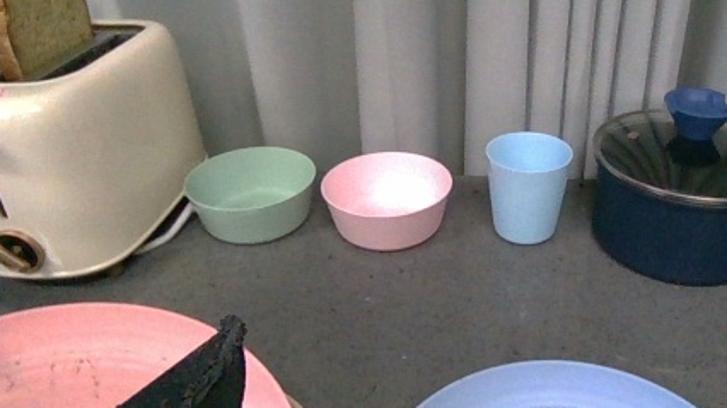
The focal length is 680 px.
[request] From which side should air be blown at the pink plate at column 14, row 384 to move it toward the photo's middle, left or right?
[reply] Left.
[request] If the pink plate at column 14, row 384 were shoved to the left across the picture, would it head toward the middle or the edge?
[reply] The edge.
